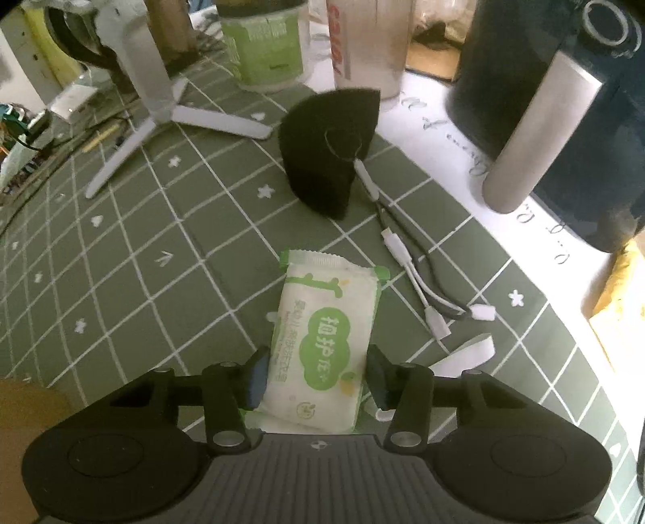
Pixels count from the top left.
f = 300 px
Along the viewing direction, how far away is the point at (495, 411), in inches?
Roughly 2.4 in.
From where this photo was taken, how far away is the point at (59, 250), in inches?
The depth is 9.0 in.
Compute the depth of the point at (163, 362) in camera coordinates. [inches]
Maybe 7.4 in.
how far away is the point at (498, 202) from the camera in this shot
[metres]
0.185 m or so.
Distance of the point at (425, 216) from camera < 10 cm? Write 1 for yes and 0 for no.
0
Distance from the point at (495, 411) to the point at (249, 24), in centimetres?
About 33.9 cm.
